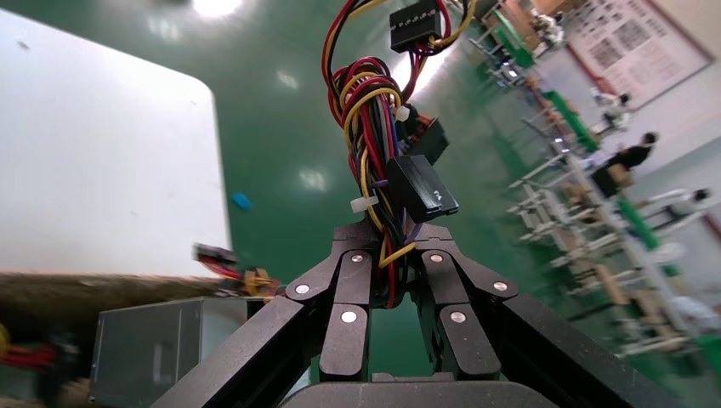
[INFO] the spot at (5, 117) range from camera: 21.7 in
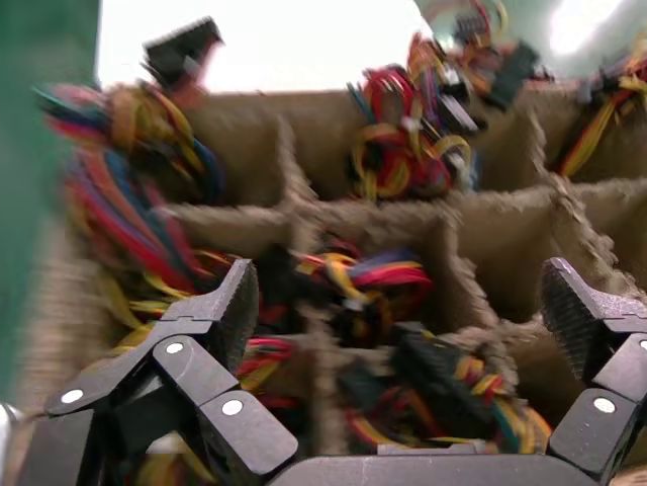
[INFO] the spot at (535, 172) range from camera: 12.0 in
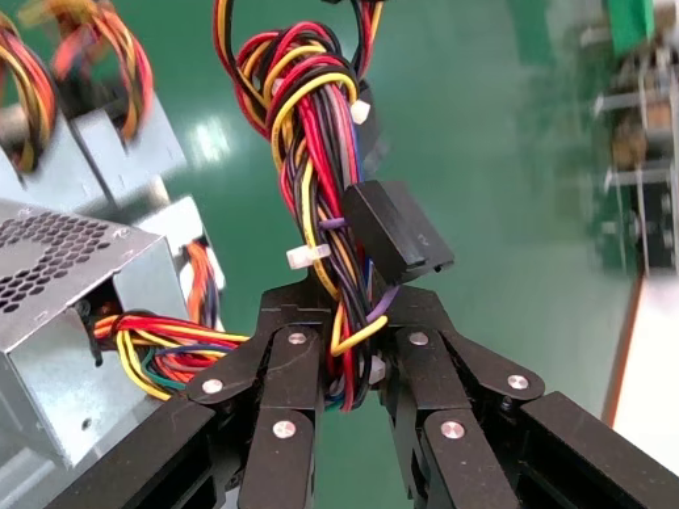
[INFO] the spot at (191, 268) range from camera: 18.2 in
